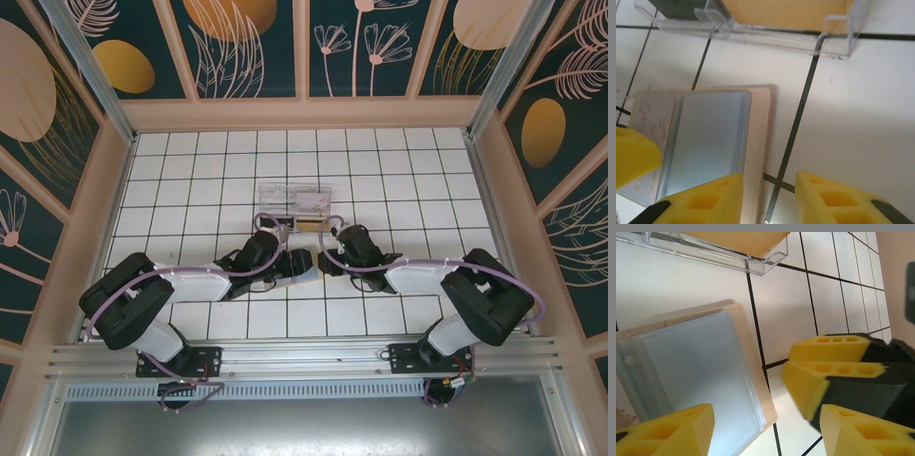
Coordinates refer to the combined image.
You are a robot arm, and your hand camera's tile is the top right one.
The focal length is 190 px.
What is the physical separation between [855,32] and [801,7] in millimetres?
36

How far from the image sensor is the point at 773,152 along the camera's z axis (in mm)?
118

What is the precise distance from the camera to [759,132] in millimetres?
121

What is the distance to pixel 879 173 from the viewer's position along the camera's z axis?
0.093m

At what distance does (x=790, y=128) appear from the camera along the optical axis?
0.385ft

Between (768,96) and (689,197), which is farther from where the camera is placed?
(768,96)

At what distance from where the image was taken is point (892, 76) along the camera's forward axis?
98 mm

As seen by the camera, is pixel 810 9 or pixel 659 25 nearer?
pixel 810 9

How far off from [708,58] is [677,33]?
0.058 m

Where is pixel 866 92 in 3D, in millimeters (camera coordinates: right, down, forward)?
(56, -12, 102)

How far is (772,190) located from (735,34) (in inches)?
4.80

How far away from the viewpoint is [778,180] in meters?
0.115

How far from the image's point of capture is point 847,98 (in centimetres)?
10.6

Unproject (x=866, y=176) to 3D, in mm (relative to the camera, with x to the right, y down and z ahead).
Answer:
(53, 32, 95)

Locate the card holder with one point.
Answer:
[712,140]

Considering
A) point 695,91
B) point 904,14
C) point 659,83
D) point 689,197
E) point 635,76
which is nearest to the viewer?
point 689,197

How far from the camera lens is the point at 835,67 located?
11.2 cm

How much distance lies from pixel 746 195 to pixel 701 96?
8.2cm

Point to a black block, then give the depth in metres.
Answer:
[676,7], 0.167 metres

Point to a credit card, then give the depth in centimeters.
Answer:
(652, 123), 16.6 centimeters
